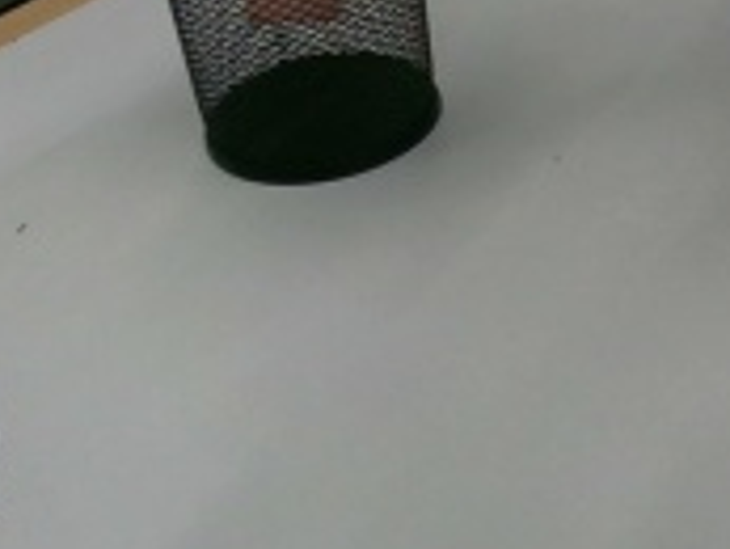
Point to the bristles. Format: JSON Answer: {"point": null}
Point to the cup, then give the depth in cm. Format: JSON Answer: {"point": [301, 10], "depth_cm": 26.7}
